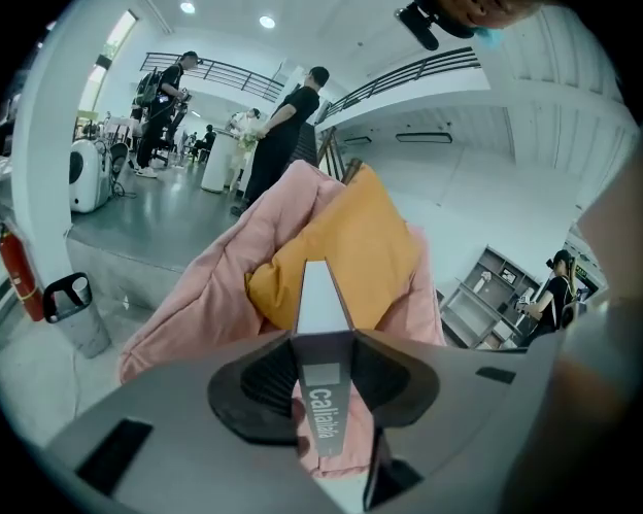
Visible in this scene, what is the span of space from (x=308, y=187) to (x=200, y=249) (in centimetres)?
67.7

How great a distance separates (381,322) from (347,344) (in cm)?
45.9

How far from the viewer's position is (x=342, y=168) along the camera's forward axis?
8.859ft

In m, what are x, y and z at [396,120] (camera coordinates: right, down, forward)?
(1.515, -2.752, 2.333)

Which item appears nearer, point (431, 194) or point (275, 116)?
point (275, 116)

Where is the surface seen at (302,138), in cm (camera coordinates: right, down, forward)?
(-51.6, -325.4, 362.6)

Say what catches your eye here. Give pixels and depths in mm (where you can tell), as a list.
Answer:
- orange cushion [349,238]: 352 mm
- book [322,301]

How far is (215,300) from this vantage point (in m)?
0.195

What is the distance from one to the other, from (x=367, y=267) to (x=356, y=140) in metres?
4.541

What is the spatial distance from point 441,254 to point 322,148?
12.096ft

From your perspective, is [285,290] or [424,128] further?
[424,128]

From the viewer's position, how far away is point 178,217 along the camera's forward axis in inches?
33.44

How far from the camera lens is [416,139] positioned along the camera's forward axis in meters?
2.154

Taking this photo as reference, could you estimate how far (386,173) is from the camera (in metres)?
3.253

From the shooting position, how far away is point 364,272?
0.369m

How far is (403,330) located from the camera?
398 mm

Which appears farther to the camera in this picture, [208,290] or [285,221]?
[285,221]

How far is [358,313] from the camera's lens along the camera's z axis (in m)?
0.374
